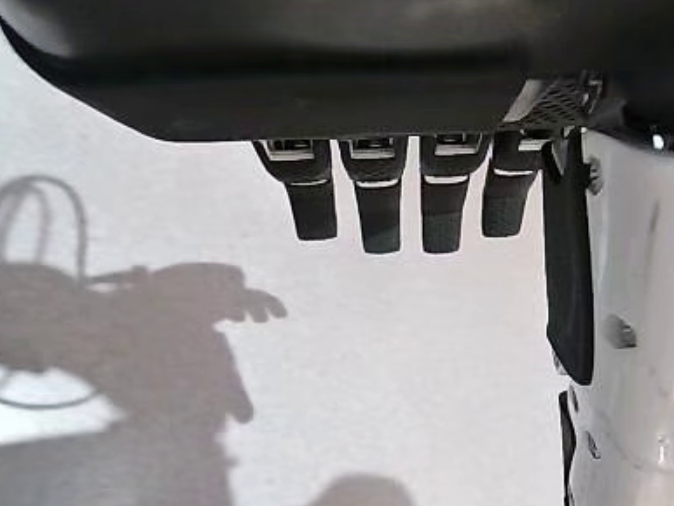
* **point (393, 292) depth estimate:** 67 cm
* **range to point (60, 283):** 51 cm
* **Euclidean distance point (126, 157) to point (285, 285):** 19 cm
* **range to point (398, 334):** 66 cm
* **depth to point (46, 208):** 52 cm
* **depth at point (285, 285):** 60 cm
* **camera range to point (128, 225):** 55 cm
* **Distance (point (128, 225), point (60, 283)):** 8 cm
